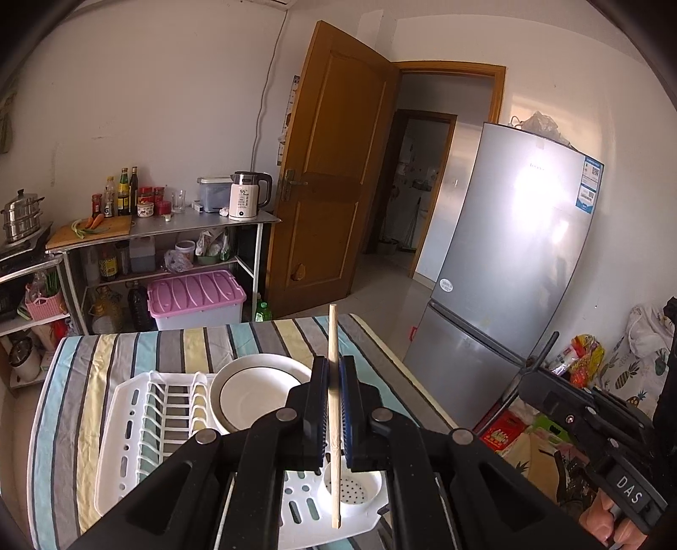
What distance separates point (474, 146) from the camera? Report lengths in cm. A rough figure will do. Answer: 204 centimeters
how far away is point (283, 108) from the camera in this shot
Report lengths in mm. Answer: 1376 millimeters
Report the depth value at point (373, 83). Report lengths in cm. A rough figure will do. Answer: 127 centimeters
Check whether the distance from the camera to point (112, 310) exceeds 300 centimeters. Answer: no
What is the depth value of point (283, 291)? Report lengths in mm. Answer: 1718 millimeters
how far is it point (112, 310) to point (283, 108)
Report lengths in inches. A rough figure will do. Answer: 65 inches
